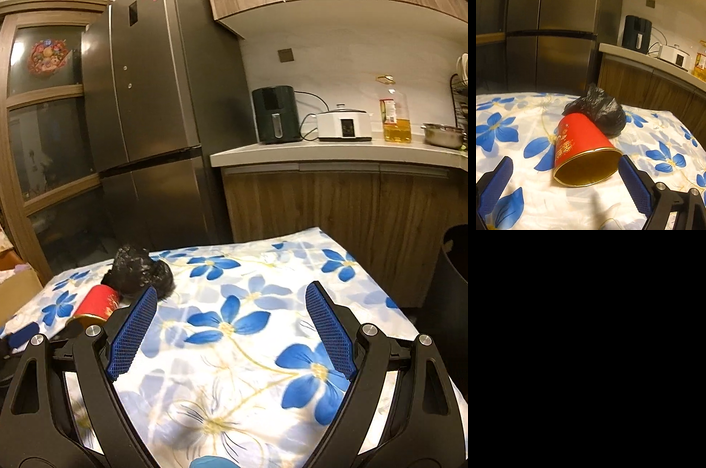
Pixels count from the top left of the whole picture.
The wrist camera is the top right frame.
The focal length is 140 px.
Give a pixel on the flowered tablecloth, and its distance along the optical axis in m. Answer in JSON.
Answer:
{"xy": [525, 201], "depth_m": 0.116}

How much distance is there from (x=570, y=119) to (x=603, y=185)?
97 millimetres

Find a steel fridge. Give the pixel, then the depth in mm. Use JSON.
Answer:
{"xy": [552, 32], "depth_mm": 690}

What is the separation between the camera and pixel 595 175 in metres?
0.166

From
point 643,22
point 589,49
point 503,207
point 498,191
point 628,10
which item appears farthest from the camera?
point 628,10

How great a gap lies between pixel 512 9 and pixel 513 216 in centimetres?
116.4

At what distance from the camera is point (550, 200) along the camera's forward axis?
126mm

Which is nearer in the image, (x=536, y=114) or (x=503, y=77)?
(x=536, y=114)

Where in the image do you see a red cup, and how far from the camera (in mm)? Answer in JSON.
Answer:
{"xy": [579, 140], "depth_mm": 146}

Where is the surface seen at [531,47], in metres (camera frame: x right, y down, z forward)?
(-0.372, -0.454, 0.776)

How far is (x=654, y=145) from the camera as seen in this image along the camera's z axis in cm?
26.1

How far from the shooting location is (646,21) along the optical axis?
0.865 m

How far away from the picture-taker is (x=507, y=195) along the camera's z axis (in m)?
0.113

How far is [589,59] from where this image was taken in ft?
2.326

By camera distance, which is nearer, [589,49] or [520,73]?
[589,49]

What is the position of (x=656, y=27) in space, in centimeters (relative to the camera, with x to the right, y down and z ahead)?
(65.1, -80.7, 100.5)

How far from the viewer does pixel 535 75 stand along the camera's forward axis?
0.859 metres

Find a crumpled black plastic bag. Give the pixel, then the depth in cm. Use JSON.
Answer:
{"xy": [599, 109], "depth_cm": 22.6}

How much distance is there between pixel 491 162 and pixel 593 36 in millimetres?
731

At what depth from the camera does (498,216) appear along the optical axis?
8.7 centimetres

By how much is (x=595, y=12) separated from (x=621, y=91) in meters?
0.491
